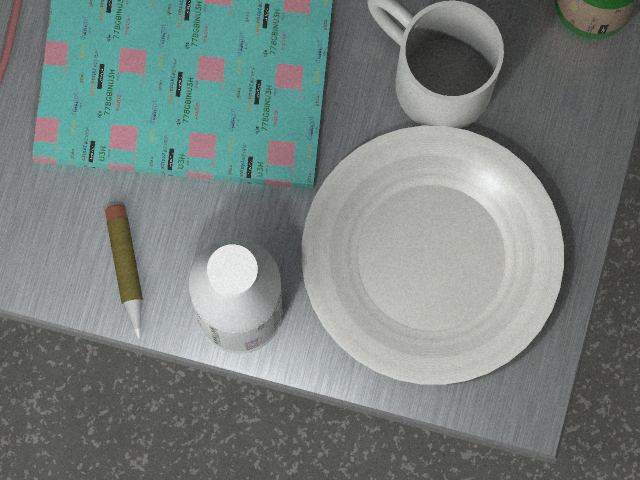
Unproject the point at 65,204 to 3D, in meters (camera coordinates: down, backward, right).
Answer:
(-0.024, -1.617, -0.170)

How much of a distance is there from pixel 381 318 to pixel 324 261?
0.053 metres

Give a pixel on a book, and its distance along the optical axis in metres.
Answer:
(186, 88), 1.612 metres

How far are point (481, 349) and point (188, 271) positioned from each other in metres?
0.201

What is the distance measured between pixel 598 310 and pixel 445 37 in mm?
773

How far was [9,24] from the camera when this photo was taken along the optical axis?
5.356 ft

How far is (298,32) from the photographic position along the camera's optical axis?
1619 mm

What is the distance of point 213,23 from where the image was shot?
1620mm

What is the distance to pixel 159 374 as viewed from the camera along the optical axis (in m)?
2.338

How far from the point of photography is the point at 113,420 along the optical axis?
7.645 ft

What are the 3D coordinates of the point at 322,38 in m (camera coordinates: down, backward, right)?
(-0.135, -1.618, 0.002)

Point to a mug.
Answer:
(443, 60)

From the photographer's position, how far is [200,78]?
1613mm

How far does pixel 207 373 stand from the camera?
2.339m

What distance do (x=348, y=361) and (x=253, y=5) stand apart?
24.6cm

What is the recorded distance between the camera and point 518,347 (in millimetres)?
1585
